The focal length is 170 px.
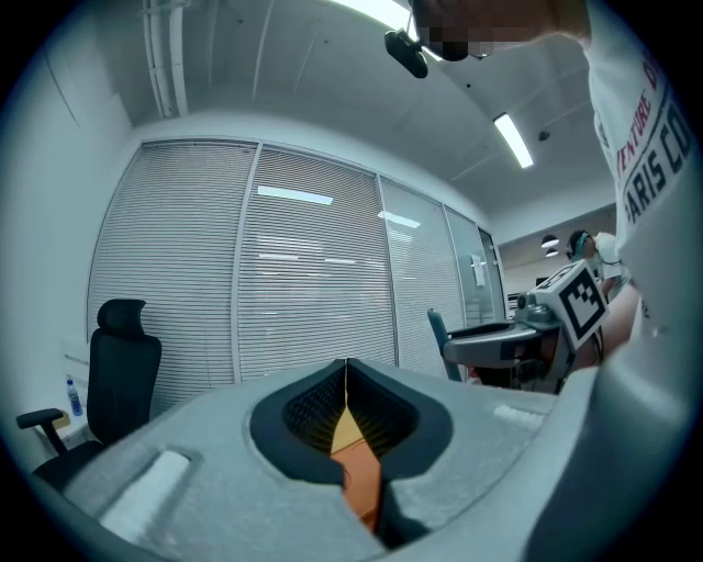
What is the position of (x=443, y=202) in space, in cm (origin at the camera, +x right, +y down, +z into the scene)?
(129.6, -106.6, 202.9)

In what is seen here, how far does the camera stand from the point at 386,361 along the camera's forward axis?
117.2cm

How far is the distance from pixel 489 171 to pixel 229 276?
416.4 cm

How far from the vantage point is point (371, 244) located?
4.319 ft

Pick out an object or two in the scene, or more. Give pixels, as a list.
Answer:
- brown box [359,471]

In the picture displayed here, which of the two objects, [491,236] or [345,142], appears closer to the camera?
[345,142]

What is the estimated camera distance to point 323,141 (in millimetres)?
1312

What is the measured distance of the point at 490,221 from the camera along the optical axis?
297.0 cm

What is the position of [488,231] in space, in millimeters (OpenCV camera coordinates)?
(2863, -989, 2802)

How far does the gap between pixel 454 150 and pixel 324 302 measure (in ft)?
10.783

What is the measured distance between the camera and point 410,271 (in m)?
1.457

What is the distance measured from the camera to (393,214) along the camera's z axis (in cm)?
151.5

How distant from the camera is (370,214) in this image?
1.377 metres

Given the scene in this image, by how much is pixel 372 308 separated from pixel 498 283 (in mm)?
3141

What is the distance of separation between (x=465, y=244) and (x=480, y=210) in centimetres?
158.3

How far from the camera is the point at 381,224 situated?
4.629 feet

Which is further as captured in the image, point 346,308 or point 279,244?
point 346,308
